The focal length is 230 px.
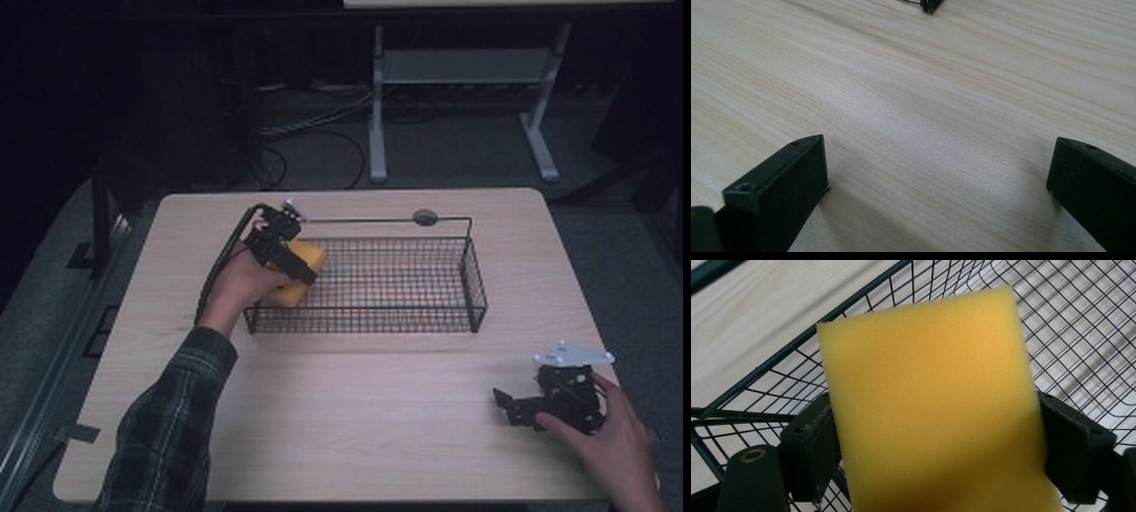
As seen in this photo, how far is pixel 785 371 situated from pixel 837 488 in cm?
9.2

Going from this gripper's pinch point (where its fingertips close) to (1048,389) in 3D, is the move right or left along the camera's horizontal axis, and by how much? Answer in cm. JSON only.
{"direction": "right", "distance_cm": 8.9}

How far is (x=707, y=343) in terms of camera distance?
16.9 centimetres

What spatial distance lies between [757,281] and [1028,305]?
211 millimetres

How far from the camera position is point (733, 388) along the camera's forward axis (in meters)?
0.087

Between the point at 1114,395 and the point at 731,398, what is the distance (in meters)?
0.234

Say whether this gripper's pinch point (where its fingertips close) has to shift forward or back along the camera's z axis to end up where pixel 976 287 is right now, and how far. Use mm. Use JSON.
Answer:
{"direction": "forward", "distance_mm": 63}

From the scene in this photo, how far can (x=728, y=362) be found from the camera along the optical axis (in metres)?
0.168

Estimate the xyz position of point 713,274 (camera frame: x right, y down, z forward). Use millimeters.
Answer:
(-44, -25, 50)

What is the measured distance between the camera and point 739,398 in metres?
0.164

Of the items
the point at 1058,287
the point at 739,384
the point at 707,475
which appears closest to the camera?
the point at 739,384

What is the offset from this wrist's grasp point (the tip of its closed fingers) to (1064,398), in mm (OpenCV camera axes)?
(101, 1, 53)

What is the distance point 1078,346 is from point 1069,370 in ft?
0.069

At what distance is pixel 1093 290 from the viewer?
0.177 meters

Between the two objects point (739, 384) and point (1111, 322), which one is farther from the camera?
point (1111, 322)

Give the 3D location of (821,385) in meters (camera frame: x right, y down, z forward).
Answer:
(-0.065, -0.001, 0.161)

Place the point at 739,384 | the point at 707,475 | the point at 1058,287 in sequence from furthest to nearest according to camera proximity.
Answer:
1. the point at 1058,287
2. the point at 707,475
3. the point at 739,384

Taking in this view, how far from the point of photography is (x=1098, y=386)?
167 millimetres

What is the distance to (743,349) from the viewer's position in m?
0.169

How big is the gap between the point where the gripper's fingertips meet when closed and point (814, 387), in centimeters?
9.7

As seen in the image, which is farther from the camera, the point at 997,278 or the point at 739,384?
the point at 997,278

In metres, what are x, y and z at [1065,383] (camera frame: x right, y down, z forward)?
(0.112, -0.002, 0.167)

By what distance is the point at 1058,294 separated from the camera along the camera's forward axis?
17.6cm

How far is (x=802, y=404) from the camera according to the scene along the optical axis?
0.163m

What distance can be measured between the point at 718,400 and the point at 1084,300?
0.238 meters

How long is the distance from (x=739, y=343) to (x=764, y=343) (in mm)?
19
